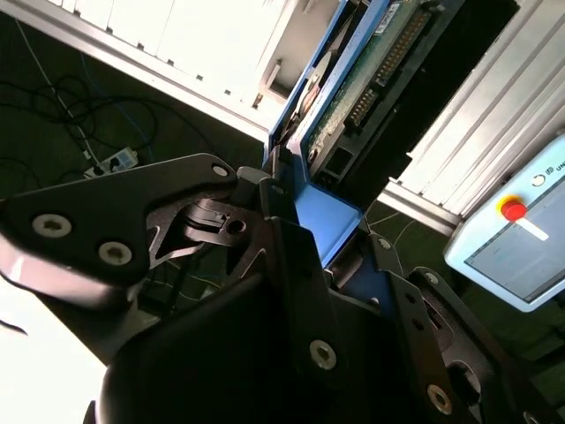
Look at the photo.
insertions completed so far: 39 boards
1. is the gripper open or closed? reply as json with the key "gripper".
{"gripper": "closed"}
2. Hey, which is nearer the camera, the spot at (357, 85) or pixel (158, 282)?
the spot at (357, 85)
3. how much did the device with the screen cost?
i can't tell its price from a photo.
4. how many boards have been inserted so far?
39 boards have been inserted so far.
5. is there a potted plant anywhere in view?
no, there's no potted plant in view.
